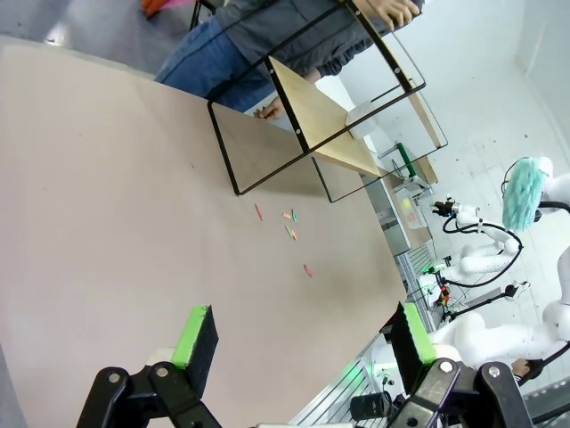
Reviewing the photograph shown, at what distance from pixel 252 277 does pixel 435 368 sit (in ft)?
1.50

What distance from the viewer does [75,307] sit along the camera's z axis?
273mm

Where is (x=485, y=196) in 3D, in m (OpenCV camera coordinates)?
(1.637, -0.288, 2.364)

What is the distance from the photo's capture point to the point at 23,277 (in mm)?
235

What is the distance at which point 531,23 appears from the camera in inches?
70.32

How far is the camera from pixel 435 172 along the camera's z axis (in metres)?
2.63

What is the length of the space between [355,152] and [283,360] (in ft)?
1.48

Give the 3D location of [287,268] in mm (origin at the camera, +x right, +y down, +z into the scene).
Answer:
(-8, 74, 626)

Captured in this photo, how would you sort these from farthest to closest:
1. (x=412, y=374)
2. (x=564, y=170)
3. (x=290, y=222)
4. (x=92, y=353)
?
1. (x=564, y=170)
2. (x=290, y=222)
3. (x=92, y=353)
4. (x=412, y=374)

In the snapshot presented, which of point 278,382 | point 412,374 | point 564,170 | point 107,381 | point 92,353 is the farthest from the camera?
point 564,170

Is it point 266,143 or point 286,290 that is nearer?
point 286,290

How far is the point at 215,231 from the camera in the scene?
1.653 ft

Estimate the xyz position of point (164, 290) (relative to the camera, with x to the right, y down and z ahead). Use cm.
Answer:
(-16.0, 7.5, 37.8)

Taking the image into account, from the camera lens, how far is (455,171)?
99.54 inches

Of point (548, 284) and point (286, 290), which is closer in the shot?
point (286, 290)

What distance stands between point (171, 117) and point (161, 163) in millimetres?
118

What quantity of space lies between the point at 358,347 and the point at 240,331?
37.6 cm

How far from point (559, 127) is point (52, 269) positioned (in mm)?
3243

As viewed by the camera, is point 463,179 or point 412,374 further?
point 463,179

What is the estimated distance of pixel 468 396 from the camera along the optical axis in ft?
0.27

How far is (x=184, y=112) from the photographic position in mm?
570

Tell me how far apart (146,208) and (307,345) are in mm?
369

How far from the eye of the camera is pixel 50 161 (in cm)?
30.5
